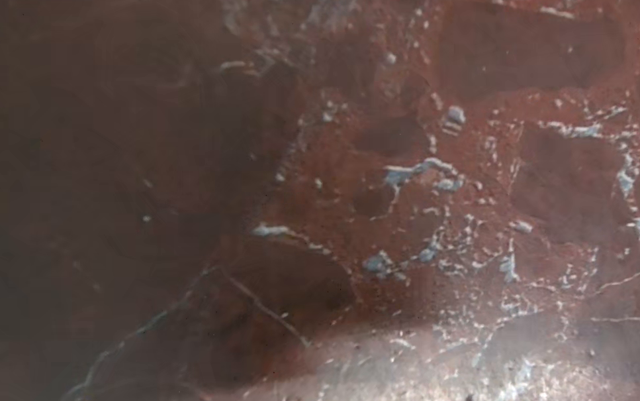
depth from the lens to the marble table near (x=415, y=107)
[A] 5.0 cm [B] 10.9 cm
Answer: [B] 10.9 cm
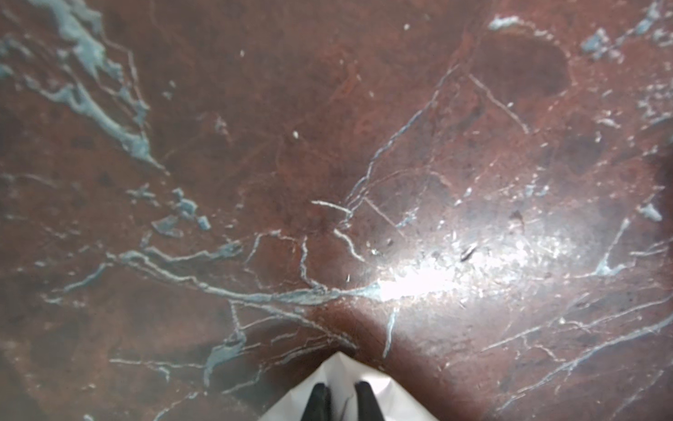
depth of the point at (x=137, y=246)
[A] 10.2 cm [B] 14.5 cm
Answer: [A] 10.2 cm
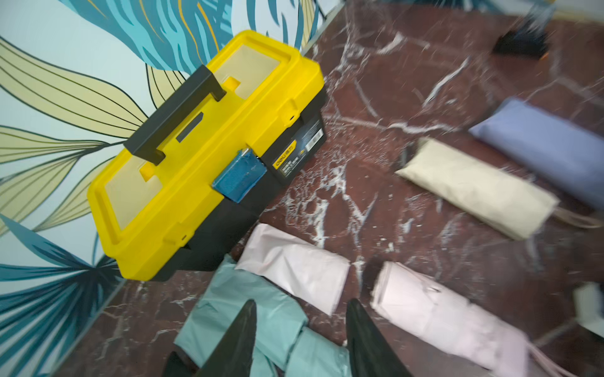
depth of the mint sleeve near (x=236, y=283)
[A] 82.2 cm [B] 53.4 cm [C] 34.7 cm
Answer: [C] 34.7 cm
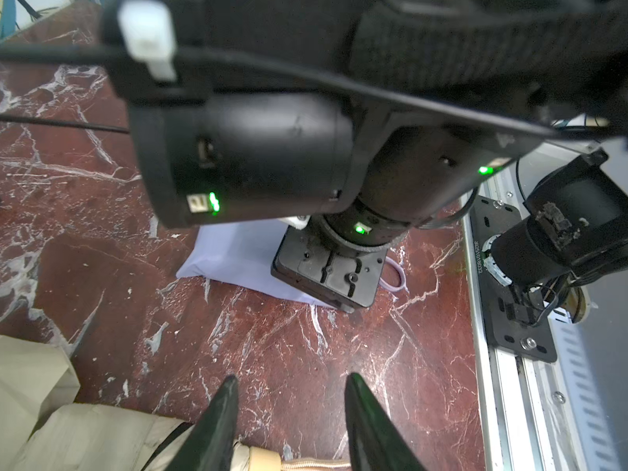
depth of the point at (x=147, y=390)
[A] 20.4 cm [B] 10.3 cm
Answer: [A] 20.4 cm
